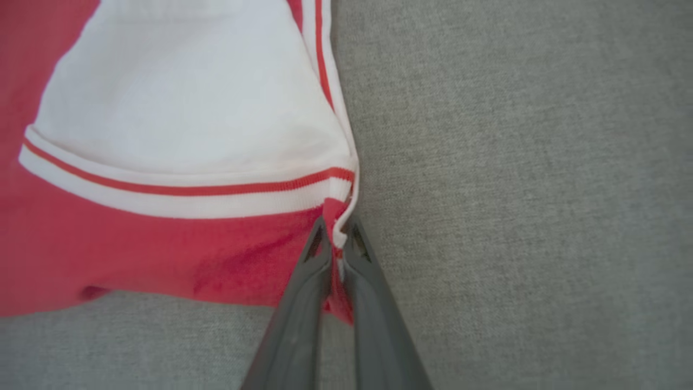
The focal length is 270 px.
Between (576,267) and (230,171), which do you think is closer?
(576,267)

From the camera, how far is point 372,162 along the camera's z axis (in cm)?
10.8

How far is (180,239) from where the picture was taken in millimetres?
113

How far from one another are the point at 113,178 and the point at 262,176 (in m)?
0.073

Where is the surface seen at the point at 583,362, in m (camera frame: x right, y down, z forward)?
(0.083, 0.051, 0.088)

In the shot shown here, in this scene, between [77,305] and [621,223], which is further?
[77,305]

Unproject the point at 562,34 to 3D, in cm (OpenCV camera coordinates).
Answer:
(9.1, -7.6, 10.6)

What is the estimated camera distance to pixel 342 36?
0.398 ft

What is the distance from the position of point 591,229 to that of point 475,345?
5.9 centimetres

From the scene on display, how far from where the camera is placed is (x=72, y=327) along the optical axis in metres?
0.122

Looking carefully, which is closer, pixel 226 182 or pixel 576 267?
pixel 576 267

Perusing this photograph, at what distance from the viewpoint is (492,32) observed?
11.1 cm

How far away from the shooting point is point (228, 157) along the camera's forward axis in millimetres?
114

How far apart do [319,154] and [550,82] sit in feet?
0.319

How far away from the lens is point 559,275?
0.304ft

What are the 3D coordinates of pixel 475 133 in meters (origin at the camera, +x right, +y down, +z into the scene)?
(0.051, -0.033, 0.104)

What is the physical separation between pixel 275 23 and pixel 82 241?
0.135m

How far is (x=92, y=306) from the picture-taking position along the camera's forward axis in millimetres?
121

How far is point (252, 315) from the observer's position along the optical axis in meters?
0.110

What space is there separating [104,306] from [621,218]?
8.63 inches

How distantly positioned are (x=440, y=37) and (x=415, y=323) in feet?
0.392
